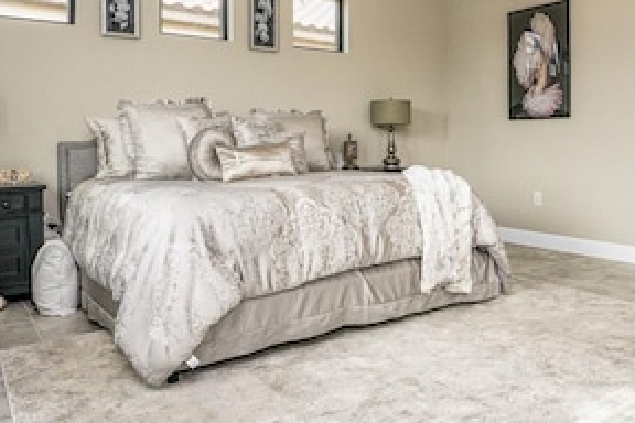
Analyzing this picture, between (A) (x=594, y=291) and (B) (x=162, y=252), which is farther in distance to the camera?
(A) (x=594, y=291)

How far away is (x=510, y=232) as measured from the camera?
576cm

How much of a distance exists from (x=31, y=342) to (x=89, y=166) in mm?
1478

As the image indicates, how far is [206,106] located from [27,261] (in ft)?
4.82

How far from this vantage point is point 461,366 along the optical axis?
2754mm

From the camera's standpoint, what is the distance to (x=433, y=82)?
248 inches

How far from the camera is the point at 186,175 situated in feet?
13.7

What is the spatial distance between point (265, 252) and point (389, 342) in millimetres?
784

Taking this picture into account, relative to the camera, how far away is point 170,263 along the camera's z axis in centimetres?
278

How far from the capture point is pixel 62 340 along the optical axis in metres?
3.49

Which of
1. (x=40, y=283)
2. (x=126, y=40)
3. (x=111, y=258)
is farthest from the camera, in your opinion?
(x=126, y=40)

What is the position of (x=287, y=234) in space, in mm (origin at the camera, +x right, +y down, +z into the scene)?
(-116, 95, 3039)

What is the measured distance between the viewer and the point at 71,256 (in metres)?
4.05

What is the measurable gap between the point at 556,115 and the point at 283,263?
3.28m

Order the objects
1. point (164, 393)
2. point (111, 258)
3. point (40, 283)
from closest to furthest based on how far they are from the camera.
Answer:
point (164, 393) → point (111, 258) → point (40, 283)

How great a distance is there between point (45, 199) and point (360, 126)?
106 inches

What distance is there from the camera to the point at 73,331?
365cm

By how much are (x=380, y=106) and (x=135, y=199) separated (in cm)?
293

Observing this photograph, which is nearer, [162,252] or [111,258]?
[162,252]

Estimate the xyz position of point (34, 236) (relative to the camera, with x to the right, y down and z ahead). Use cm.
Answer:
(-168, 12, 419)

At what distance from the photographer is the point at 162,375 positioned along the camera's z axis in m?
2.74

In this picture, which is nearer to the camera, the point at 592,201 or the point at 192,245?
the point at 192,245

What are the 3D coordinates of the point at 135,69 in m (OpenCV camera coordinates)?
(-1.31, -1.09, 4.79)
